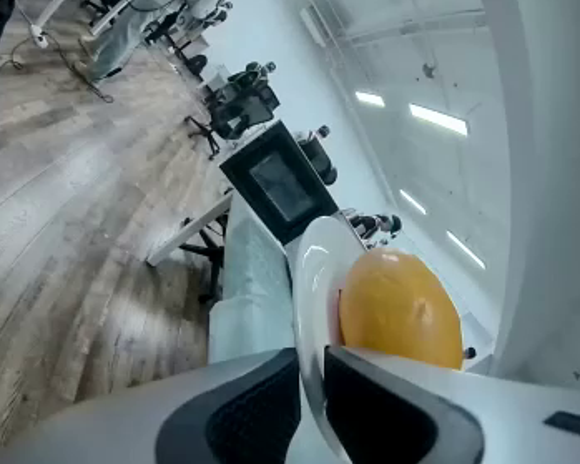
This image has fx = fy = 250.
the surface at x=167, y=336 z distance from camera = 115.8 centimeters.
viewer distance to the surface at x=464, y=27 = 201.3 centimeters.
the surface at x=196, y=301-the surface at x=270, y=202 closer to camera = The surface at x=270, y=202.
